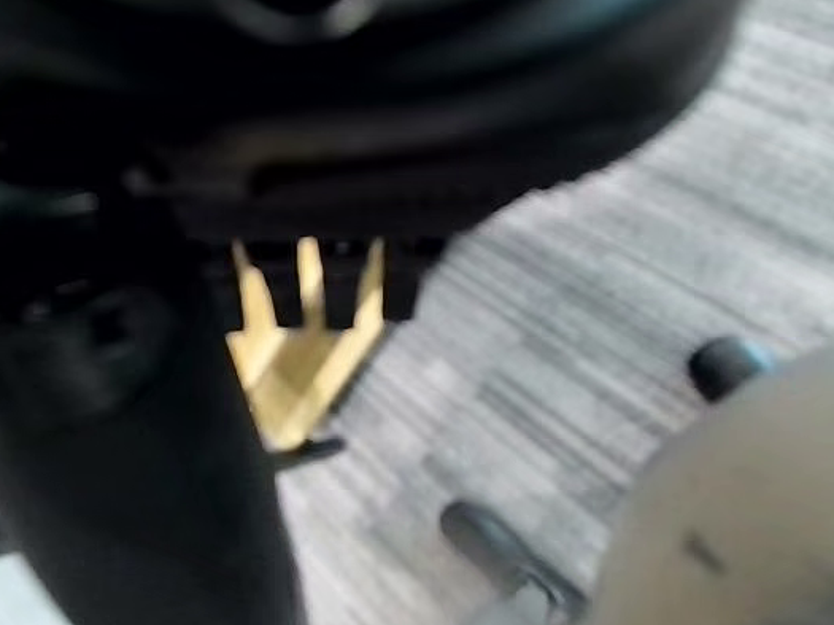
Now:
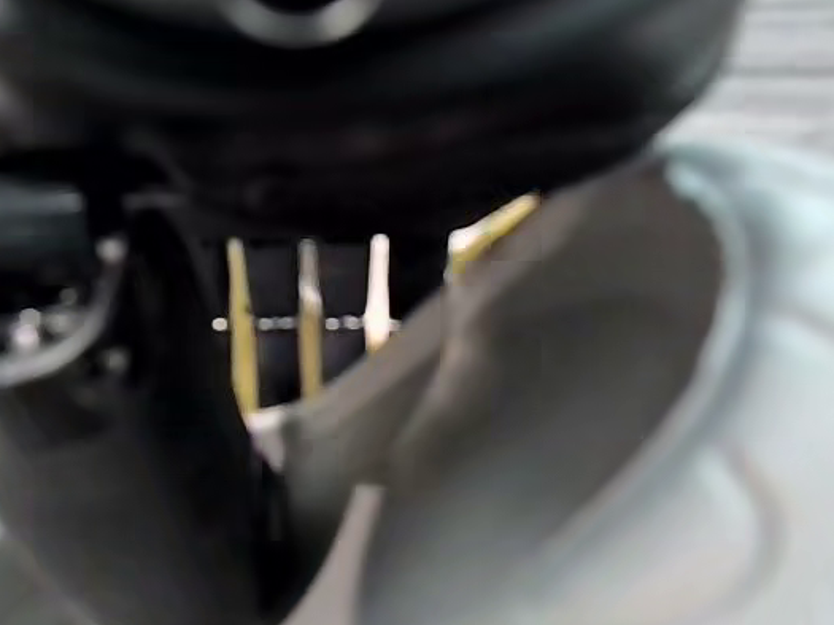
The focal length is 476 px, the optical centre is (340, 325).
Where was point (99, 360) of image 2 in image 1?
on the gripper
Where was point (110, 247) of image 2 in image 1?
moved
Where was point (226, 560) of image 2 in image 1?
on the gripper
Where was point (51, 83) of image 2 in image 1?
on the gripper
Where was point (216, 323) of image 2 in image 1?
moved
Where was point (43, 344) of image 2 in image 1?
on the gripper
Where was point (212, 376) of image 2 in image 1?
on the gripper
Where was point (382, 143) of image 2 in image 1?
on the gripper
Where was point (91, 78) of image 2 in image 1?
on the gripper
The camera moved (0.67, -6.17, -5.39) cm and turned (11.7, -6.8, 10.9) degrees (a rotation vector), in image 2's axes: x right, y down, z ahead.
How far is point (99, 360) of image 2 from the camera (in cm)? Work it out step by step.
Match in image 1: it moves with the camera, so can't triangulate
Estimated depth ≈ 4.9 cm
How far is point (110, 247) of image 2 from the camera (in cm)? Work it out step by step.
Match in image 1: it moved, so can't triangulate
Estimated depth ≈ 5.3 cm
